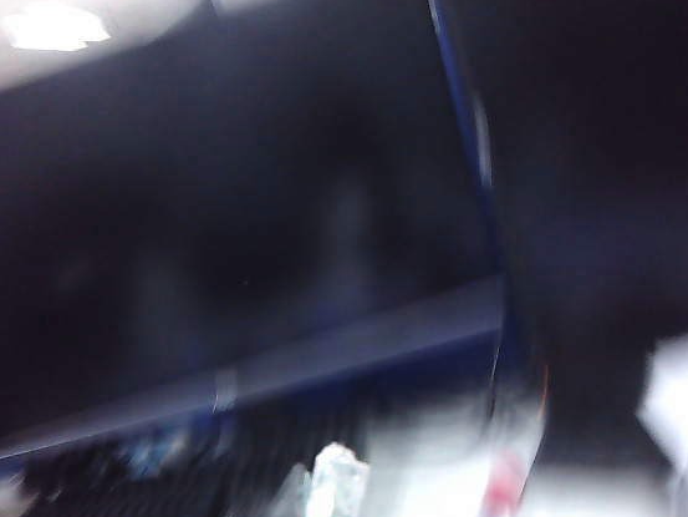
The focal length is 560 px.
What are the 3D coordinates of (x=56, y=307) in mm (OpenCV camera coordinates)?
(-296, 50, 597)

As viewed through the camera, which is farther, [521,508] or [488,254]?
[488,254]

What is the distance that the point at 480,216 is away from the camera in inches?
21.10

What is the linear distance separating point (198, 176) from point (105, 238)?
0.383 feet

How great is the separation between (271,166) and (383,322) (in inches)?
7.46

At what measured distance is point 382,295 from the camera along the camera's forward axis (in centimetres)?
56.5

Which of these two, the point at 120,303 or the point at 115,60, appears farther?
the point at 120,303

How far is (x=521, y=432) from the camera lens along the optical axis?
1.982ft

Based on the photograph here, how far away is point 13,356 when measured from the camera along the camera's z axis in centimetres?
61.5

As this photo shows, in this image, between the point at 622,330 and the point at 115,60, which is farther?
the point at 115,60

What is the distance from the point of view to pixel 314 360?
1.925ft

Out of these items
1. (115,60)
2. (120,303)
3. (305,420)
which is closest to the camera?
(115,60)

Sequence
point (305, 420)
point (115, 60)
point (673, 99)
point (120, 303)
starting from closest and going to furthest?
1. point (673, 99)
2. point (115, 60)
3. point (120, 303)
4. point (305, 420)

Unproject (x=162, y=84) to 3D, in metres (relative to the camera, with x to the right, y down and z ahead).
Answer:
(-0.168, -0.161, 0.530)

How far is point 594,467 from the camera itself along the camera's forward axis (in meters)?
0.51

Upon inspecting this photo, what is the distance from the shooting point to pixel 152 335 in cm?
59.6

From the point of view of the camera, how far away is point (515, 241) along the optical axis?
49.0 cm

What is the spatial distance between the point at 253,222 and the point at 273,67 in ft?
0.48

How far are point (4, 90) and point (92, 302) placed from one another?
0.715 ft

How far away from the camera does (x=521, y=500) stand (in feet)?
1.56

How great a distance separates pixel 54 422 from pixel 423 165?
1.577 ft

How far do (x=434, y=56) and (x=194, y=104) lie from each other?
0.737 feet

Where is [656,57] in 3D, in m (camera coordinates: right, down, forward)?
(0.218, -0.140, 0.389)
